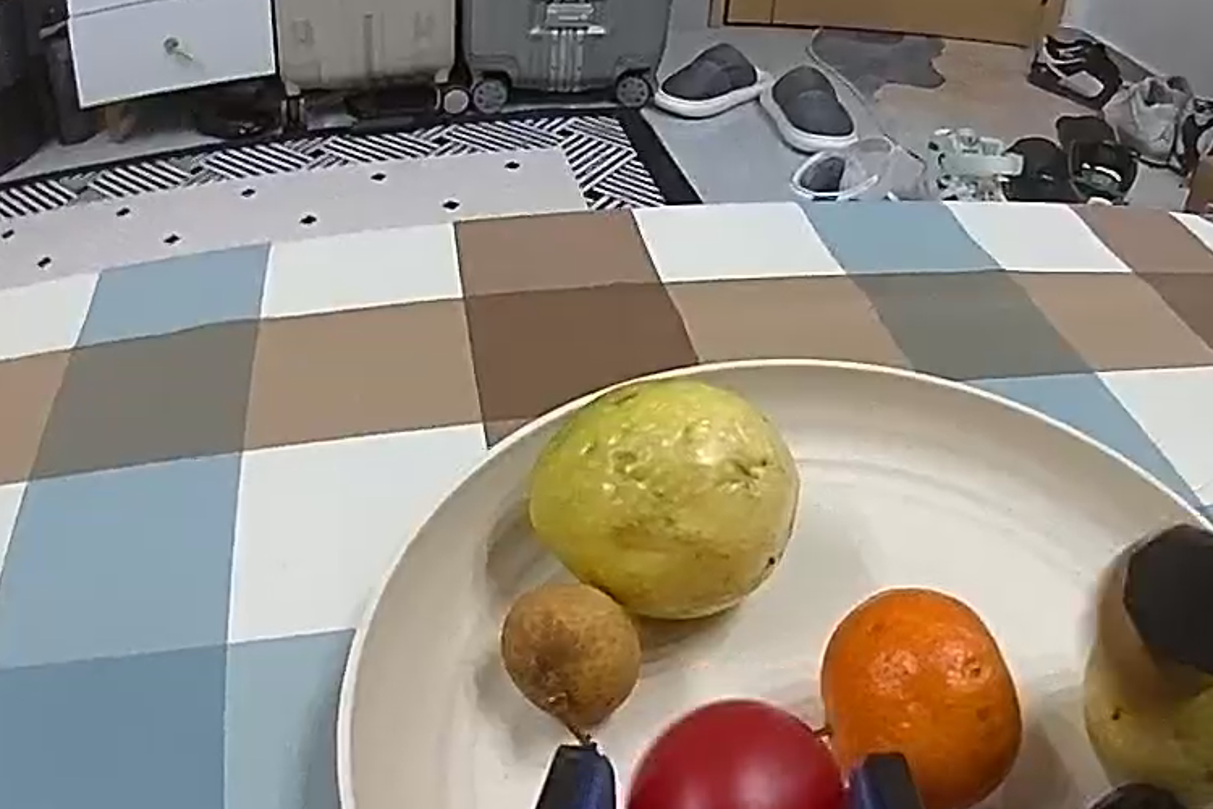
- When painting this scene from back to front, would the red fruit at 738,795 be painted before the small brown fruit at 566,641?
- No.
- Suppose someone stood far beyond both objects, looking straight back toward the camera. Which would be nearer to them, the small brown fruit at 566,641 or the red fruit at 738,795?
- The small brown fruit.
